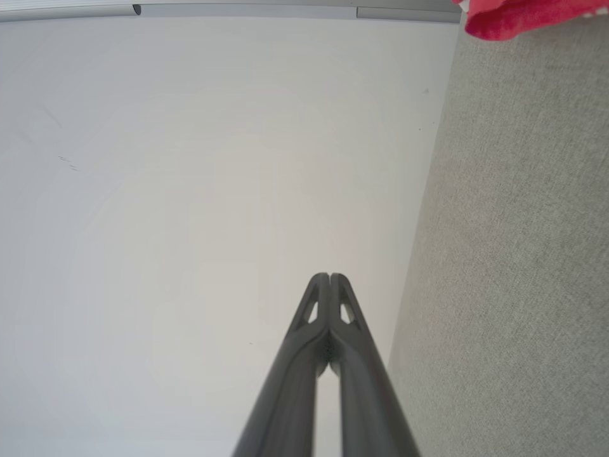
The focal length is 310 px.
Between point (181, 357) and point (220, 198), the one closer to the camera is point (220, 198).
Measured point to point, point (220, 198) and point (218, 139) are eleven centimetres apart.
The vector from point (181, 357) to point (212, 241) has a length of thirty-five centimetres.
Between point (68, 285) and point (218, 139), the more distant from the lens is point (68, 285).
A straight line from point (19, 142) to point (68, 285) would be thirty-two centimetres long.
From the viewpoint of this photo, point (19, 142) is sixty centimetres away.
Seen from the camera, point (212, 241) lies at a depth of sixty-seven centimetres.
